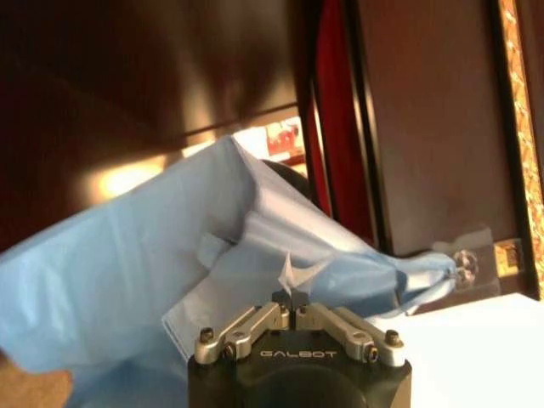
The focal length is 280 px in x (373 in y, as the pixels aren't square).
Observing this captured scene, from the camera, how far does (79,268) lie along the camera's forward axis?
10.96 inches

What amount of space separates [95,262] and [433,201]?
348mm

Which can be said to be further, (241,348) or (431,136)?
(431,136)

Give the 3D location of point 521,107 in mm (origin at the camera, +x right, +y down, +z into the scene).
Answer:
(240, -72, 268)

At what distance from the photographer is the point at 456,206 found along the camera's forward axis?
0.283m

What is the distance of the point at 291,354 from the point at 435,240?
21.8 cm

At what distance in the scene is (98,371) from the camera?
29.8 cm

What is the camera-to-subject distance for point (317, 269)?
9.48 inches

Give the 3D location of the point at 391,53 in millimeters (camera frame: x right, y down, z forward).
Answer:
(121, -119, 285)

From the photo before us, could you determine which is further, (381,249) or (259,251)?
(381,249)

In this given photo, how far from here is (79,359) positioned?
0.949 ft

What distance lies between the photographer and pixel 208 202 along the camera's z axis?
285mm

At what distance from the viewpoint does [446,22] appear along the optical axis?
11.14 inches

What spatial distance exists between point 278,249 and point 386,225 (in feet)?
0.407

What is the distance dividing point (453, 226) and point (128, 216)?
331 mm

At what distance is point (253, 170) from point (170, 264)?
0.375 feet

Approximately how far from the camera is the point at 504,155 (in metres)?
0.281

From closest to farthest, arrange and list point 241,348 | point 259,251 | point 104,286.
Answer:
1. point 241,348
2. point 259,251
3. point 104,286

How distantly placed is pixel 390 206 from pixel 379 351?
175mm

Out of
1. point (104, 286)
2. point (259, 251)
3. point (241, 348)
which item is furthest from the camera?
point (104, 286)

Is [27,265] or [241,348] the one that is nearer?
[241,348]

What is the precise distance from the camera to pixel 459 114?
283 mm

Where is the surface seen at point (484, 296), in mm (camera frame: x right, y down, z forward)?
(213, 69, 280)
